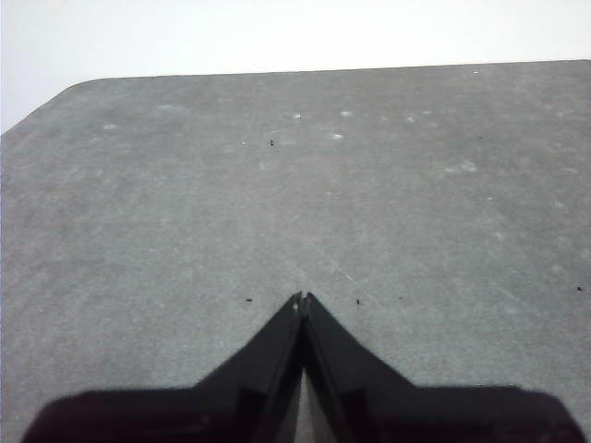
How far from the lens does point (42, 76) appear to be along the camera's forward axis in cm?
71.7

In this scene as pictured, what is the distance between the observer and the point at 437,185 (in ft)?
1.297

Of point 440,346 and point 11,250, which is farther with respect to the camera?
point 11,250

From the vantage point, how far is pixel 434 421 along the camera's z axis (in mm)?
52

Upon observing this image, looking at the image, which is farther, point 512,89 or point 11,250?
point 512,89

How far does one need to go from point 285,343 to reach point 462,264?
0.788 feet

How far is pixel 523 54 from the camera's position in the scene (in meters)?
0.703

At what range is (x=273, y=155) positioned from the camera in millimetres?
461

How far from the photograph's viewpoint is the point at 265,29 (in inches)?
26.68

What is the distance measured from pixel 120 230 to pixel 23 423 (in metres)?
0.169

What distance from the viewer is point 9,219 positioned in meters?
0.376

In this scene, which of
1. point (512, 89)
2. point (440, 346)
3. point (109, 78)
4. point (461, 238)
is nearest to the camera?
point (440, 346)

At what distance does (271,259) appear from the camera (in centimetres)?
31.7

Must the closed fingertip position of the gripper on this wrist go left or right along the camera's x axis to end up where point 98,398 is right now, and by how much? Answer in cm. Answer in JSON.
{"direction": "left", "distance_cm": 2.7}

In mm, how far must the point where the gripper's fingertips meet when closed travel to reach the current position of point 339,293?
157

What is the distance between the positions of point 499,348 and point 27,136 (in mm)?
572

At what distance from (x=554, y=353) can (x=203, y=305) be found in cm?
21.5

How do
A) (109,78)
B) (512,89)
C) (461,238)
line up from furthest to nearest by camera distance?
(109,78), (512,89), (461,238)

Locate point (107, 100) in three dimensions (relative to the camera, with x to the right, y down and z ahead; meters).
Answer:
(-0.292, -0.184, 0.633)

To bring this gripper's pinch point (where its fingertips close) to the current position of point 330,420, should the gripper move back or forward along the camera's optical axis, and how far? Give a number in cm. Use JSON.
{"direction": "back", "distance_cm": 4.9}

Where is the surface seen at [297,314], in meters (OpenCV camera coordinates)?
(-0.001, 0.025, 0.113)

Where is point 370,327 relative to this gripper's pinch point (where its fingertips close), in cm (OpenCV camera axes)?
(4.3, 3.8, 12.8)

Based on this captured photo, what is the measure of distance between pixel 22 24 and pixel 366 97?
0.558 meters

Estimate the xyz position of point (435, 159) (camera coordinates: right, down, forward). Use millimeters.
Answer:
(138, -66, 438)

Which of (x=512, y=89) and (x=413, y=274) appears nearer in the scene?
(x=413, y=274)

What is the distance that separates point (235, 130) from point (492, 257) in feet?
1.112

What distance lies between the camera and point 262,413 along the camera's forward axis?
7.2 cm
